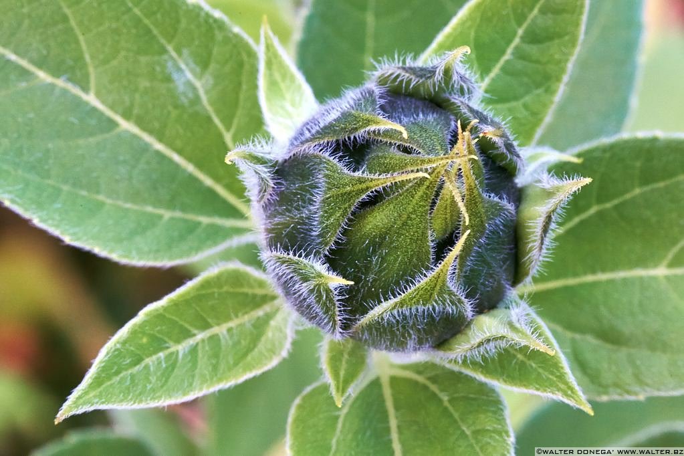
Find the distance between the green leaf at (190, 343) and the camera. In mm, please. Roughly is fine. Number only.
157
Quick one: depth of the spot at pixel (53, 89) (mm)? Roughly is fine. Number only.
167
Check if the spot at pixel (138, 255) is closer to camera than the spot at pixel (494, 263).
no
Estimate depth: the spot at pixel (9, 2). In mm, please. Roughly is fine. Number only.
160
